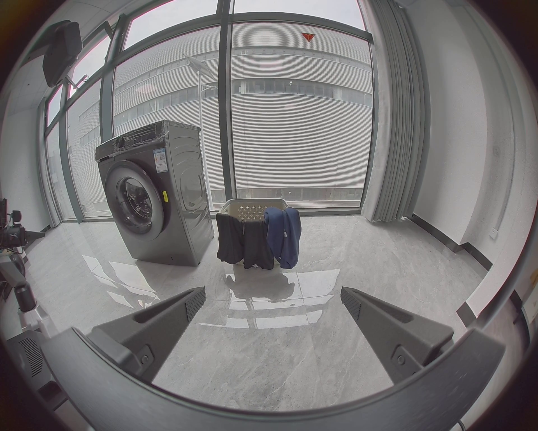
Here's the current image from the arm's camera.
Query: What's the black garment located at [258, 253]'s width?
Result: 0.122 metres
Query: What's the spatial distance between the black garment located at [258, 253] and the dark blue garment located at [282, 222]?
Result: 0.217 metres
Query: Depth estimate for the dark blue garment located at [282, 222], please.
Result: 0.693 metres
